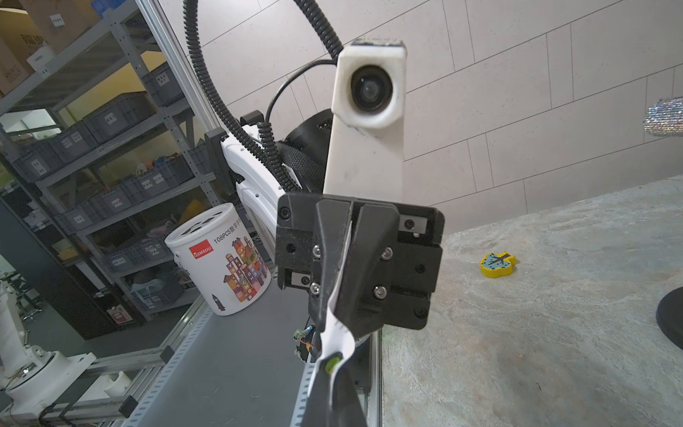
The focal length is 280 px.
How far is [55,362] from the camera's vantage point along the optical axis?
2.209 feet

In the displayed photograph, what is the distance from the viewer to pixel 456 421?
32.7cm

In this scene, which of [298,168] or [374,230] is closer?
[374,230]

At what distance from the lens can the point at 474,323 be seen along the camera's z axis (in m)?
0.430

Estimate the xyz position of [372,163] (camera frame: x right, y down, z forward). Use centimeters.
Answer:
(1.7, -2.6, 16.0)

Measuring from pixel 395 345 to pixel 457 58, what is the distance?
0.526 meters

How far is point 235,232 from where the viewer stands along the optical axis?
0.674 m

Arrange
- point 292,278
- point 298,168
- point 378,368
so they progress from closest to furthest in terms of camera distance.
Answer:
point 292,278 → point 298,168 → point 378,368

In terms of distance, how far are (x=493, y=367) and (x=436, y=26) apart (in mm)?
562

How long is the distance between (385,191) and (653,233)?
54.1 cm

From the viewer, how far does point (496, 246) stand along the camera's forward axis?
557mm

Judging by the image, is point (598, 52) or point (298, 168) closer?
point (298, 168)

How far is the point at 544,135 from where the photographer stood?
23.81 inches

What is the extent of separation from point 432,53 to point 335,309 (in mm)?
602

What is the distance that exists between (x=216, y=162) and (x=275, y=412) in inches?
14.53

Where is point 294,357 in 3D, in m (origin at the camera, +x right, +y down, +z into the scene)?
(-0.088, 0.251, 0.499)

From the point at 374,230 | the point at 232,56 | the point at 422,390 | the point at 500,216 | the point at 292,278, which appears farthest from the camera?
the point at 500,216

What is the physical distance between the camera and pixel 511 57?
56.1cm

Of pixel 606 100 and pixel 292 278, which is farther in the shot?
pixel 606 100

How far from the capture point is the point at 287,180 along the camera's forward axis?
214 millimetres

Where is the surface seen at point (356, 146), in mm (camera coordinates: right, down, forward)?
(8, -35, 158)

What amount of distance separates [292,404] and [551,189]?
677 mm

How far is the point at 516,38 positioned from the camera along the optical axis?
0.548m
